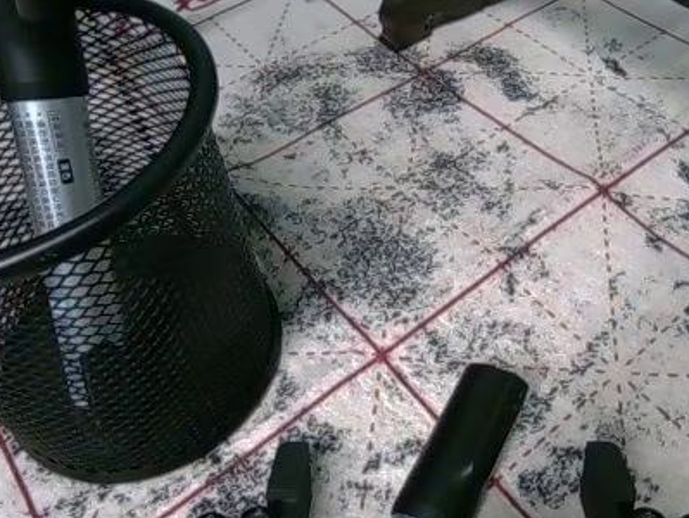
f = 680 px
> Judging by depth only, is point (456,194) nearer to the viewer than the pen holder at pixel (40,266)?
no
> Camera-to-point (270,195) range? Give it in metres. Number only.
0.252
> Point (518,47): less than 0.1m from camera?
no
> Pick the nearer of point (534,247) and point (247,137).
point (534,247)
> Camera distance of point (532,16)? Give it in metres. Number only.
0.305
